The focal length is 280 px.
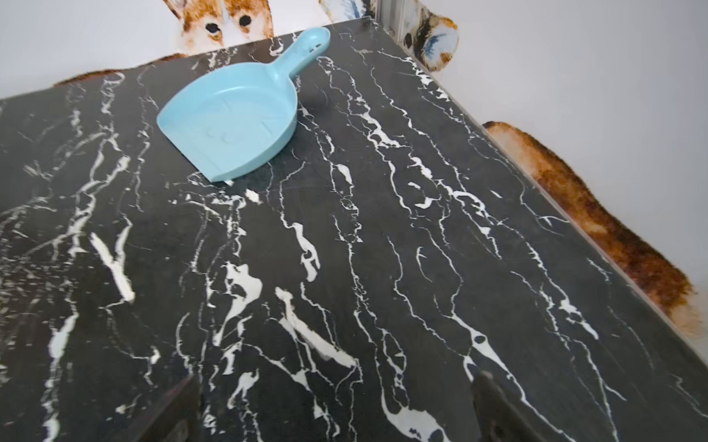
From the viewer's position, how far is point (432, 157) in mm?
271

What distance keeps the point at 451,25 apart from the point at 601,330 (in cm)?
35.7

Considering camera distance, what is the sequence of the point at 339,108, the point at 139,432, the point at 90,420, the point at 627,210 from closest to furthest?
the point at 139,432
the point at 90,420
the point at 627,210
the point at 339,108

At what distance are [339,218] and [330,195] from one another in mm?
26

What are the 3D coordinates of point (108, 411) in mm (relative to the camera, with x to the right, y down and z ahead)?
(-149, 108, 155)

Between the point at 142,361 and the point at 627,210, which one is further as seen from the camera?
the point at 627,210

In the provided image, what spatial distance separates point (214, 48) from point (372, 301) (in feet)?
1.427

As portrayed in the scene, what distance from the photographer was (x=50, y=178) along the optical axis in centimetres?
26.0

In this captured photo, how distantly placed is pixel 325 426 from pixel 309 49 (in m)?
0.327

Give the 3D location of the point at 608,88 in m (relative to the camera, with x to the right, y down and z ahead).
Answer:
(0.209, -0.102, 0.242)

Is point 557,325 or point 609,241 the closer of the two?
point 557,325

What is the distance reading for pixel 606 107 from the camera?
24.7 centimetres

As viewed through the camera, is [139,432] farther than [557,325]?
No

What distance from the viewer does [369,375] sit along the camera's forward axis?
16.9cm

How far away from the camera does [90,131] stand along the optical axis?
30.0 cm

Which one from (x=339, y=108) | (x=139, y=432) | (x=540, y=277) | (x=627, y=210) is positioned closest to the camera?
(x=139, y=432)

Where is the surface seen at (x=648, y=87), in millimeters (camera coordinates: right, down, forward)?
(221, -94, 223)

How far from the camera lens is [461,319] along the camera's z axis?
0.619ft

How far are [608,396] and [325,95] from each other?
0.339 meters

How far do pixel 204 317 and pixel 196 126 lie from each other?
0.200 meters

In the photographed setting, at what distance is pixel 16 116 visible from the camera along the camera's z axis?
1.041 ft

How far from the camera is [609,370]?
0.173 metres

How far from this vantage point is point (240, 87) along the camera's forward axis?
0.323 metres
